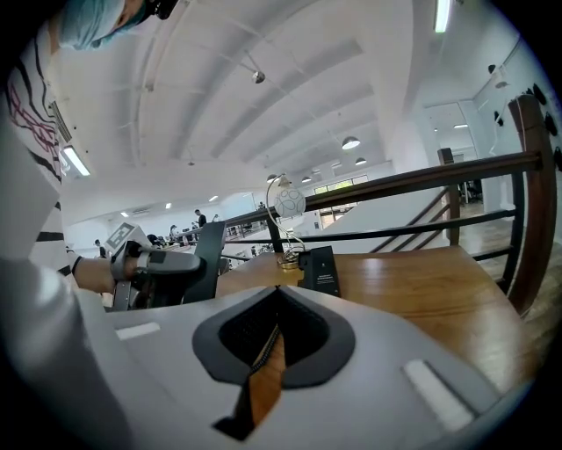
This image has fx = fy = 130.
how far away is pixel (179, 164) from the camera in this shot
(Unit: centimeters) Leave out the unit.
394.5
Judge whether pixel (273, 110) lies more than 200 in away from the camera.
no
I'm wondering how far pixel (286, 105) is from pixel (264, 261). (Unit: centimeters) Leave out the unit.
421.5
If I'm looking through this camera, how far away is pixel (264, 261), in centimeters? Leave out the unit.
77.8
